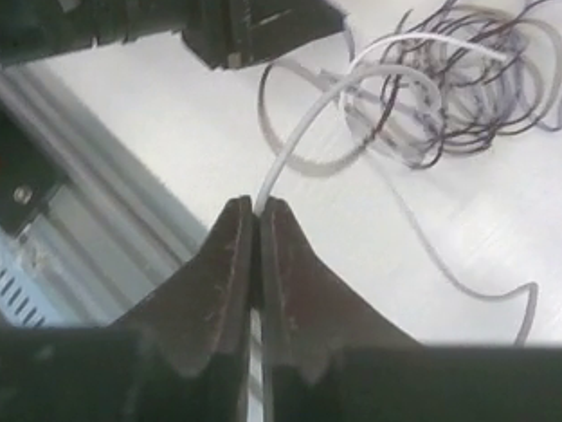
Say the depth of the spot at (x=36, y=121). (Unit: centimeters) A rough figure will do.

about 58 centimeters

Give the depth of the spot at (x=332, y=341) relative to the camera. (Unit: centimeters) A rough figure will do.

about 8 centimeters

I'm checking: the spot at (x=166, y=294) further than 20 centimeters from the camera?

no

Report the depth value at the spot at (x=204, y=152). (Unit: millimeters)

about 531 millimeters

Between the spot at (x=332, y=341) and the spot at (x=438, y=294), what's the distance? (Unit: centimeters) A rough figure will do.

about 41 centimeters

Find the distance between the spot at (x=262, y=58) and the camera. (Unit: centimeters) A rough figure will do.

about 39 centimeters

